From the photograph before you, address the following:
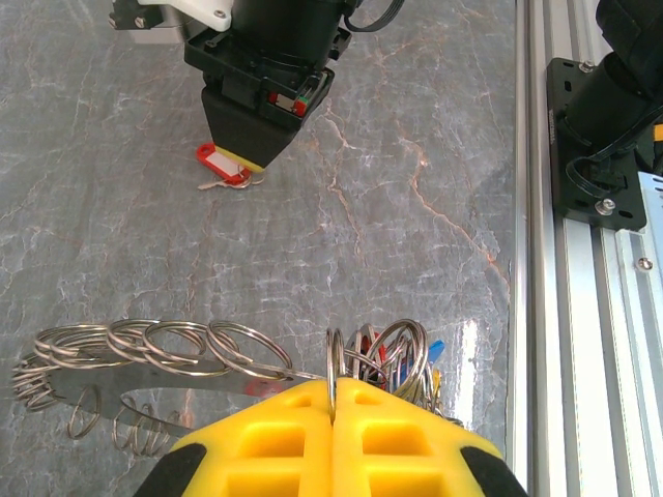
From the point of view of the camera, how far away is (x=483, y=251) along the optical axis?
0.30 m

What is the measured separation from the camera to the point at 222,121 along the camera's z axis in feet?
0.79

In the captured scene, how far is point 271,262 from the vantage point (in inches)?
10.90

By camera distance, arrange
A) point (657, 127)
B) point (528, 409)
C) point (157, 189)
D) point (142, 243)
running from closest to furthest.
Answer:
point (528, 409) → point (142, 243) → point (157, 189) → point (657, 127)

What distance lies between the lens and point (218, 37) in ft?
0.68

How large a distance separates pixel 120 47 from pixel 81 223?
0.19 metres

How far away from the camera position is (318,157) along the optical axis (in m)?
0.33

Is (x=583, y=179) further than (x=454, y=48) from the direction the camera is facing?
No

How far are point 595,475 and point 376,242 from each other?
189 millimetres

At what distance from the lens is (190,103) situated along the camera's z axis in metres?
0.34

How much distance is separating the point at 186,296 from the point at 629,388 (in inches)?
11.32

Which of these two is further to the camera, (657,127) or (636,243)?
(657,127)

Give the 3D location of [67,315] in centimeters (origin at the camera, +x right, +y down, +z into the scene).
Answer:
(-15.7, 4.0, 24.6)

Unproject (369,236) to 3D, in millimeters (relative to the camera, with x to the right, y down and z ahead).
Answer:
(31, -9, 294)

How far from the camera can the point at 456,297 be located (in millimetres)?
277

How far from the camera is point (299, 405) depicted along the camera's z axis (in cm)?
8.1

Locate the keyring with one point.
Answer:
[385,357]

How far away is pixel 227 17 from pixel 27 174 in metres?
0.20
